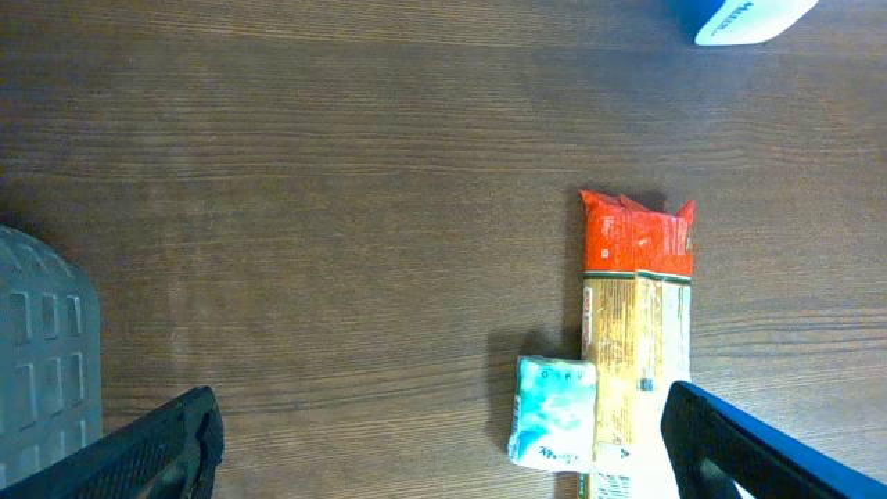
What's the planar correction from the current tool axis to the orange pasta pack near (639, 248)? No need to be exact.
right 14 cm and down 7 cm
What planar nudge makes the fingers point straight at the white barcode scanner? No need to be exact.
right 25 cm and up 8 cm
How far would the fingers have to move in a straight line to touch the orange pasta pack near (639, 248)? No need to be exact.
about 28 cm
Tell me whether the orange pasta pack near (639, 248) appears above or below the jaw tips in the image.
above
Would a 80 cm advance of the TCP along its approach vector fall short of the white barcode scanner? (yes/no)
no
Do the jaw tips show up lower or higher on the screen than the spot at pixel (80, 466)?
higher
